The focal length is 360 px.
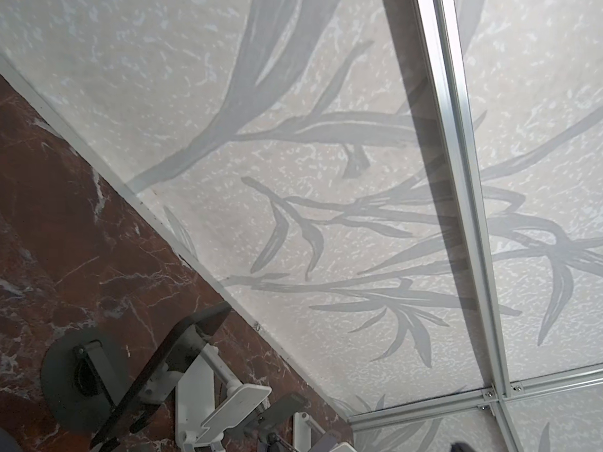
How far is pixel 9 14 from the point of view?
1.186 feet

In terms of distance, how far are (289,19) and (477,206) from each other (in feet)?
1.00

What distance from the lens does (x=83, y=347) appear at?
30.8cm

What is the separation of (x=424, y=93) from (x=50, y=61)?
1.319 ft

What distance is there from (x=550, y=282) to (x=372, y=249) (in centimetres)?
33.4

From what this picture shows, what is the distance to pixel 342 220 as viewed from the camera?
529 millimetres

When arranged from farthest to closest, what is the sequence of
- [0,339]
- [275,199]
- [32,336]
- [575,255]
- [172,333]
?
1. [575,255]
2. [275,199]
3. [32,336]
4. [0,339]
5. [172,333]

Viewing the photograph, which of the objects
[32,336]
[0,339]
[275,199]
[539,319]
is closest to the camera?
[0,339]

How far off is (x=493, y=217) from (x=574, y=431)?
0.57 metres

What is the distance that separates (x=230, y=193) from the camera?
49.5 centimetres

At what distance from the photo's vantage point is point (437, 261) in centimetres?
58.5

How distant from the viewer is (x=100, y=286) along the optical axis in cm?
36.4

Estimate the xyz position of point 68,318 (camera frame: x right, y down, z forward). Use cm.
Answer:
(-21.3, 8.0, 32.0)

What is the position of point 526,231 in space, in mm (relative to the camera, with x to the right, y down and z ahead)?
(345, 10, 547)

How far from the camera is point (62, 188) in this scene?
36.5 cm

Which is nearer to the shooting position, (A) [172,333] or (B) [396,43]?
(A) [172,333]

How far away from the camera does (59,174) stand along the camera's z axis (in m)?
0.37

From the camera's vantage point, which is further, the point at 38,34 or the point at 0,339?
the point at 38,34

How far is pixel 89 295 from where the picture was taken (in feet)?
1.15

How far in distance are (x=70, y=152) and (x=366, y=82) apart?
330mm

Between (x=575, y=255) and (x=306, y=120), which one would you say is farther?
(x=575, y=255)

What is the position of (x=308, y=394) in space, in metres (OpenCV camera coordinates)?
(0.015, 0.333, 0.725)

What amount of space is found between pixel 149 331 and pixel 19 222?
0.532ft
